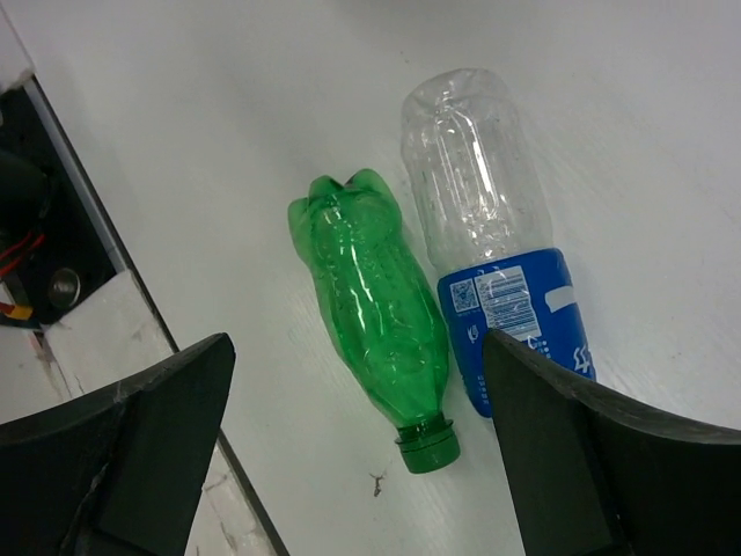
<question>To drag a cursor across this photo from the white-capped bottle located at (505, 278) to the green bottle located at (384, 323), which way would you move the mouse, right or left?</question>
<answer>left</answer>
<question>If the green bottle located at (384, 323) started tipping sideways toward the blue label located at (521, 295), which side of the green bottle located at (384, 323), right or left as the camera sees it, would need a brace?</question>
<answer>right</answer>
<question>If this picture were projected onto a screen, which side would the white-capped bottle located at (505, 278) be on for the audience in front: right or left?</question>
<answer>right</answer>
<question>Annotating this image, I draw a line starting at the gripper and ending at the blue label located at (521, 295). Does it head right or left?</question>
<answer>right</answer>
